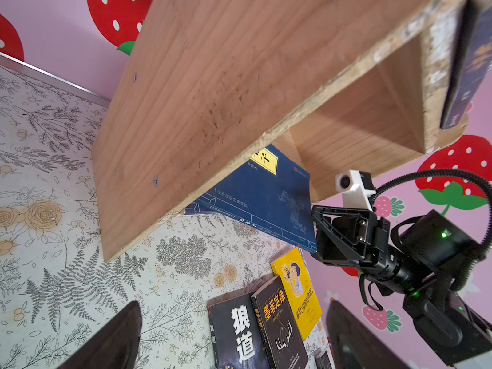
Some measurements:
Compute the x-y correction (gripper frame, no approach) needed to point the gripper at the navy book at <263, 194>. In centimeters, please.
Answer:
3.5 centimeters to the right, then 3.8 centimeters down
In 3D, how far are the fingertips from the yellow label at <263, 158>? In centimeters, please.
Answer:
approximately 22.9 centimeters
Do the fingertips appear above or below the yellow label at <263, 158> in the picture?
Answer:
below
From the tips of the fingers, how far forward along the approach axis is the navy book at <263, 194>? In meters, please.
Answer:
approximately 0.179 meters
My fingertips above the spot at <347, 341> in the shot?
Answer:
yes
